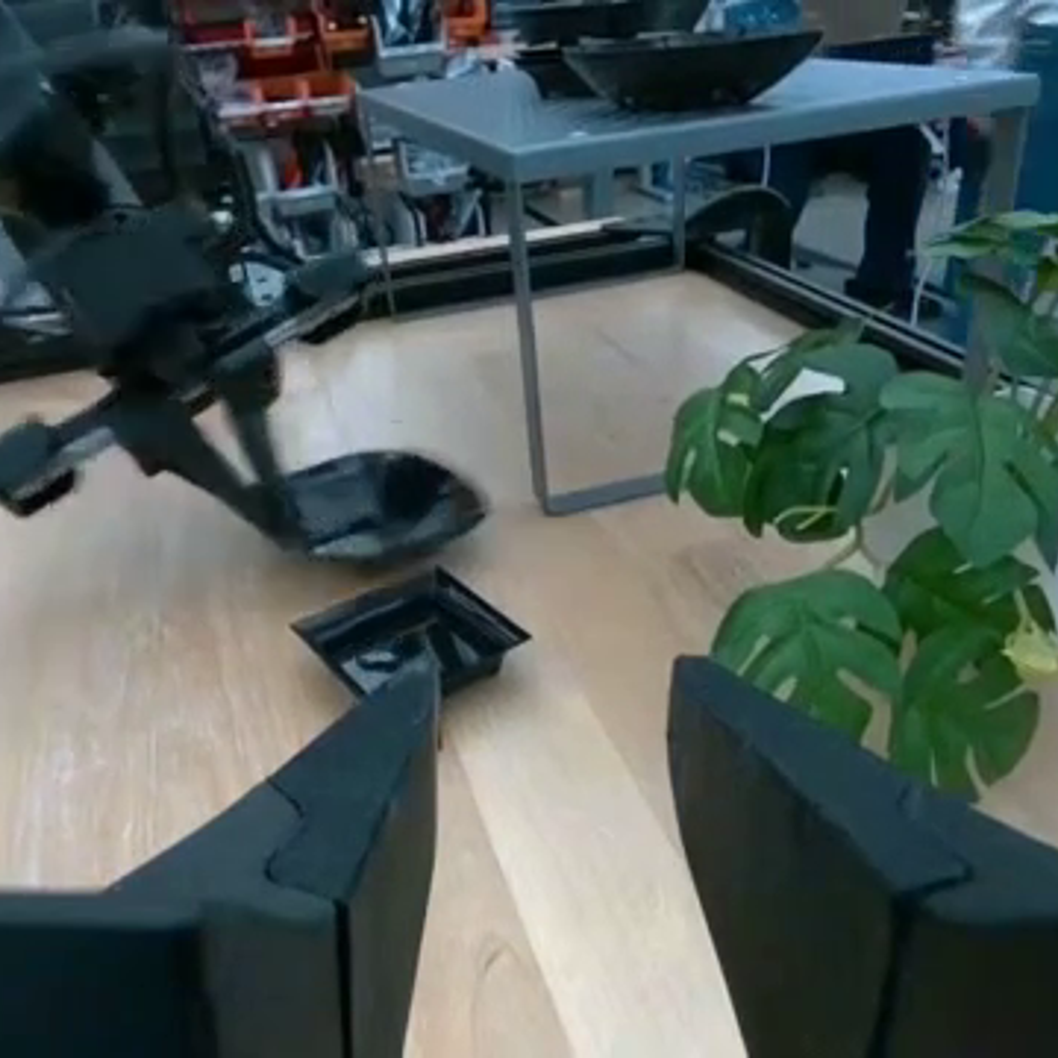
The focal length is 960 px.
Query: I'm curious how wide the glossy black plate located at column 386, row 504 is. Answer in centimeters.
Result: 8.1 cm wide.
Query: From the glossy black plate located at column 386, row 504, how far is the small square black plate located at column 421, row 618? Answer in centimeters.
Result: I'd say 7.5 cm.
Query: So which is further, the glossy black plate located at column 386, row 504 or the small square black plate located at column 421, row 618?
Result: That's the glossy black plate.
